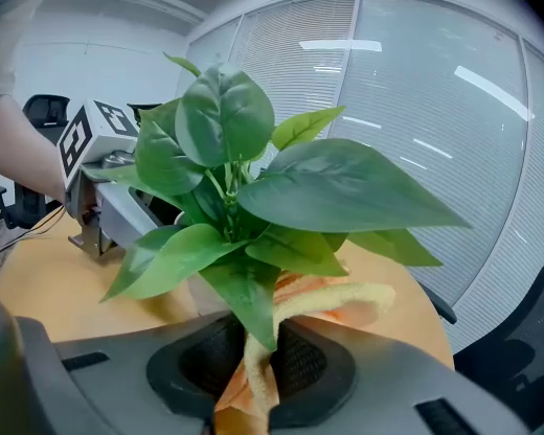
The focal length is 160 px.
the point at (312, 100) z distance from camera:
85 cm
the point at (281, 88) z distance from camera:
94 cm
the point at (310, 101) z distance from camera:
86 cm
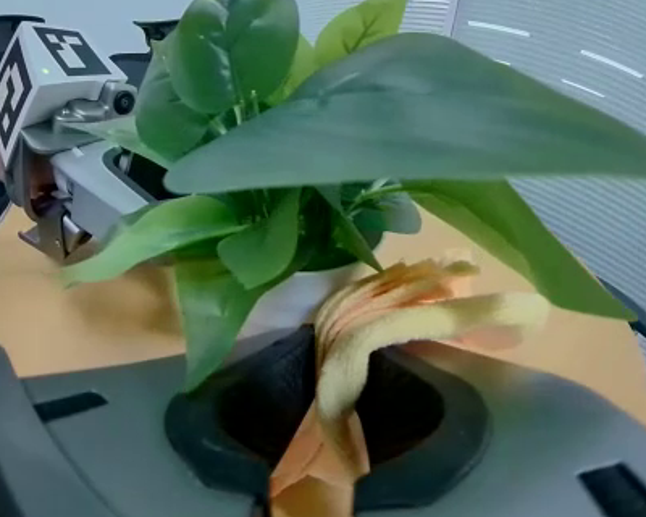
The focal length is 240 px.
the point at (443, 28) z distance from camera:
55 cm
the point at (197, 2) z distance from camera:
5 cm
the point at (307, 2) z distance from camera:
81 cm
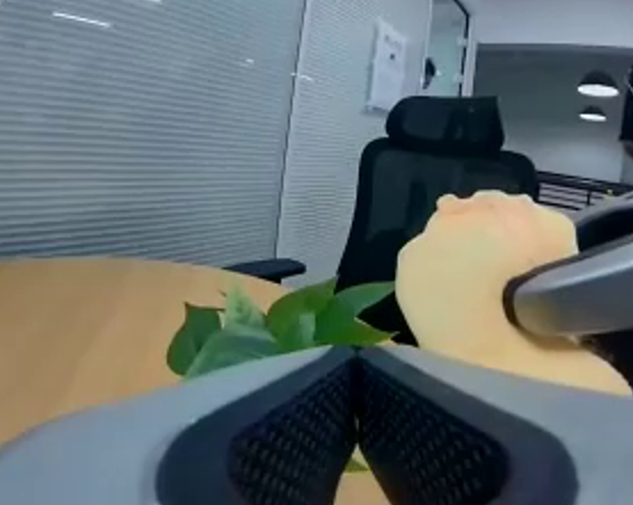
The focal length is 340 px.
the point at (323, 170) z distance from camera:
154 cm
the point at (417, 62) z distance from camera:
187 cm
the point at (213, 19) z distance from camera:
94 cm
